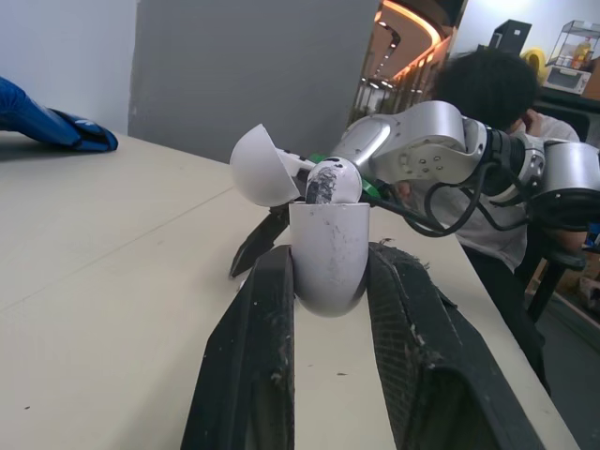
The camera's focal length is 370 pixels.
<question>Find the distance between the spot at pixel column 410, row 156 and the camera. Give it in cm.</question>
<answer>Depth: 30.4 cm.</answer>
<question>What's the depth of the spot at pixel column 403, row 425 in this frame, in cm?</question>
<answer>About 6.6 cm from the camera.</answer>
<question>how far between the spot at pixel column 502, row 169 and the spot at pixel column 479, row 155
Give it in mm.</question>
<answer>My estimate is 32 mm.</answer>
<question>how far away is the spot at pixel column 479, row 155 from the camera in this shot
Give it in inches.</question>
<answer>Estimated at 11.6 in.</answer>
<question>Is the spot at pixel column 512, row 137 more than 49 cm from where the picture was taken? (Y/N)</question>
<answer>N</answer>
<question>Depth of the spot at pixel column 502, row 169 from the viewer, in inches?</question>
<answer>Roughly 12.2 in from the viewpoint.</answer>
